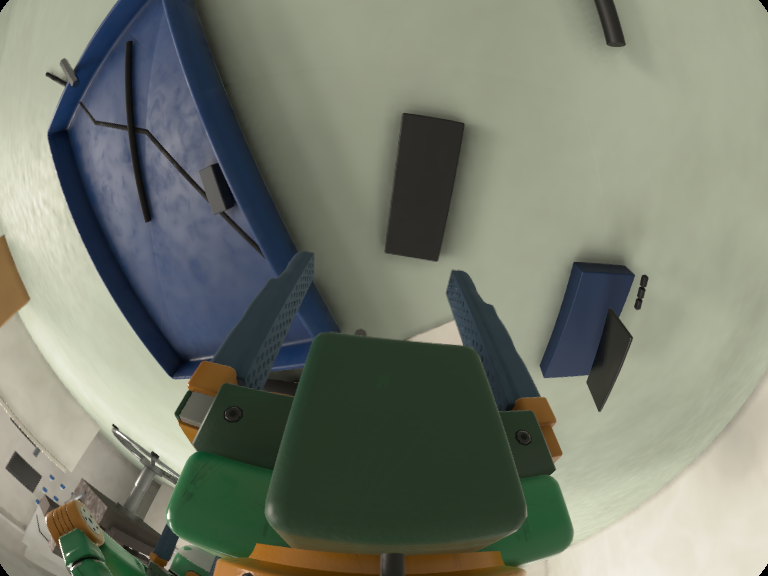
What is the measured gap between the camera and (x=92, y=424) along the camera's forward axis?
5.980 feet

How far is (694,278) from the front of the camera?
0.264 meters

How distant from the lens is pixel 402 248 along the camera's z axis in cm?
30.4

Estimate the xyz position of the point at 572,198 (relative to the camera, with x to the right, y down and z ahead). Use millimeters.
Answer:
(211, -100, 260)

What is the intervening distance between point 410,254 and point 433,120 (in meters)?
0.142

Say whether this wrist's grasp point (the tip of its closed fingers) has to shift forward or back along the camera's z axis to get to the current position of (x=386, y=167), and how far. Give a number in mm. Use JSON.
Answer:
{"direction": "forward", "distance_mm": 110}

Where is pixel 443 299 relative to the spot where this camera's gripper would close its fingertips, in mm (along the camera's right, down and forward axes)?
(76, 23, 183)

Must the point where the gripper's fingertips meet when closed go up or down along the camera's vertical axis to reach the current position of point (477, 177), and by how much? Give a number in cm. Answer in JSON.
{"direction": "up", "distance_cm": 10.6}

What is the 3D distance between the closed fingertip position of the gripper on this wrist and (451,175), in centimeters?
14.9

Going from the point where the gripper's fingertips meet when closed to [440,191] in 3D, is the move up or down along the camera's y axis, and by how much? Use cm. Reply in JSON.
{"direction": "up", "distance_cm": 8.6}

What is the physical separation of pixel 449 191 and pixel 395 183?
5.4cm

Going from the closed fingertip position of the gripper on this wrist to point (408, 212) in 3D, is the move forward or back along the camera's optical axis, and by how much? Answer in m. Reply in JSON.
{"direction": "forward", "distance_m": 0.114}

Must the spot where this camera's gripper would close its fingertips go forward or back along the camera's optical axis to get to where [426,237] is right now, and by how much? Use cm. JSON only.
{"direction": "forward", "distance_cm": 12.6}

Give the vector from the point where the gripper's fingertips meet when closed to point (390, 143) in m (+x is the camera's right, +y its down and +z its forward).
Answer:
(0.008, -0.138, 0.096)

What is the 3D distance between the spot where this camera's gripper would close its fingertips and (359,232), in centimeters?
16.4

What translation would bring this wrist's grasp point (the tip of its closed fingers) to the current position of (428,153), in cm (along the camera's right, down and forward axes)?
(4.4, -11.9, 8.1)

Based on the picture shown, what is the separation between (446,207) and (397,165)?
0.211ft

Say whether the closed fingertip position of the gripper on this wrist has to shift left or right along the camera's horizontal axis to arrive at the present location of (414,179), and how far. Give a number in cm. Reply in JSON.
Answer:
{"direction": "right", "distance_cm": 3.1}

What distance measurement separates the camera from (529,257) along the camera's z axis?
1.002 ft

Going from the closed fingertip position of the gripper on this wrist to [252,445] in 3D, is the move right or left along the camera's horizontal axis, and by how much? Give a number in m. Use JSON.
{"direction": "left", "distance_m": 0.025}
